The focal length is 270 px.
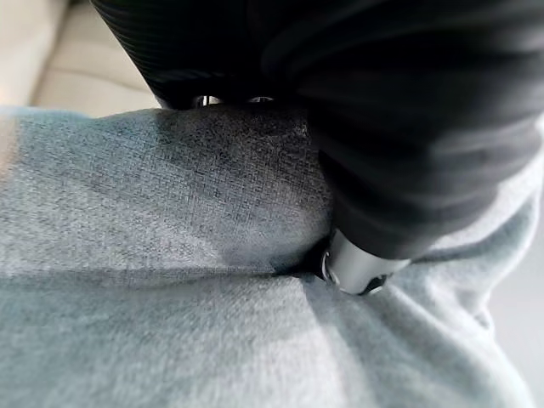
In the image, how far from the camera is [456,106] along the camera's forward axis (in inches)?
1.81

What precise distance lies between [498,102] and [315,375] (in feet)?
0.28

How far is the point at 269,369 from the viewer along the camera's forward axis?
0.08 metres

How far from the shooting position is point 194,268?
0.271ft

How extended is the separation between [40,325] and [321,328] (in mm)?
90

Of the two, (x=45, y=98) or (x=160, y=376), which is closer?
(x=160, y=376)

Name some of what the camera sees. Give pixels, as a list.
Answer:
- grey cloth (170, 255)

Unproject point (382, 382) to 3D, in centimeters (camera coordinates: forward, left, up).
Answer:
(9.0, -3.5, -5.5)

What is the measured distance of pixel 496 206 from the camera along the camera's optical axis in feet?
0.29

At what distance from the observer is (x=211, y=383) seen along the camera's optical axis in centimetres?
7.8

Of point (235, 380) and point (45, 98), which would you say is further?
point (45, 98)

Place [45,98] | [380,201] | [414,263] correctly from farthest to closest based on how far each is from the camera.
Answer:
[45,98] > [414,263] > [380,201]

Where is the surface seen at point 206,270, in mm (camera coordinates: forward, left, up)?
(84, 22, -16)

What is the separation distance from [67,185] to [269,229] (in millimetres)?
54

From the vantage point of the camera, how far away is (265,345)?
0.09 m

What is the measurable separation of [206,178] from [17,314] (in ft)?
0.25

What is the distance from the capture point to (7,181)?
69mm

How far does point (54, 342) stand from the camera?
81mm
